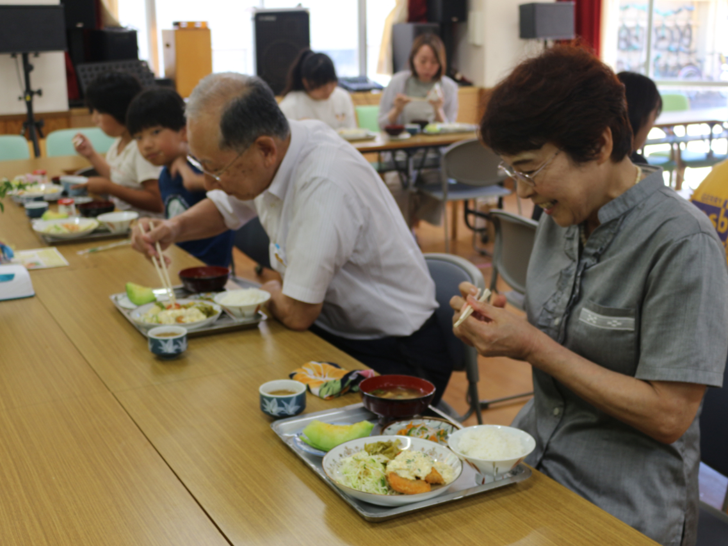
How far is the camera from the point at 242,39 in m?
6.91

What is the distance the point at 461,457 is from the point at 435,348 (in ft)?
3.01

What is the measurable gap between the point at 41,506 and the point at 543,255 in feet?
3.33

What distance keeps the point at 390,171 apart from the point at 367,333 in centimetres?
333

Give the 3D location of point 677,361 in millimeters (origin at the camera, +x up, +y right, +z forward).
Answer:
(-139, 489, 1118)

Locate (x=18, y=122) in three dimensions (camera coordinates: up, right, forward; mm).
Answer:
(1211, -2783, 5858)

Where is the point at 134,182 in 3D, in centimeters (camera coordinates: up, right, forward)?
(42, -107, 336)

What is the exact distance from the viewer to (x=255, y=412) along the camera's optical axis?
1320mm

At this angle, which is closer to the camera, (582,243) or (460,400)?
(582,243)

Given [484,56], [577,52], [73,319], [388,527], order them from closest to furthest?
[388,527] < [577,52] < [73,319] < [484,56]

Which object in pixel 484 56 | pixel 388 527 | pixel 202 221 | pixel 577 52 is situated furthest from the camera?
pixel 484 56

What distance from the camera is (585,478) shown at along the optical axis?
51.3 inches

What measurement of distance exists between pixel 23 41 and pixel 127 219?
11.3 ft

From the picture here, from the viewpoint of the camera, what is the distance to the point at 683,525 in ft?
4.05

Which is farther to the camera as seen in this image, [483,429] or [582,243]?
[582,243]

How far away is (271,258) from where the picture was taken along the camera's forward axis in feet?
6.76

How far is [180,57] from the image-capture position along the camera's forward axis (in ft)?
20.1

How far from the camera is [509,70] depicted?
1.26m

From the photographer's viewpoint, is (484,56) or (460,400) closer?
(460,400)

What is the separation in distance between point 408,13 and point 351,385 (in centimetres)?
653

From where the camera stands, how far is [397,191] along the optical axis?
5.19 metres

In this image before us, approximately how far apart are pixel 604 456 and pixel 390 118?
14.9 feet

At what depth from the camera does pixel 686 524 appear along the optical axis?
124 centimetres
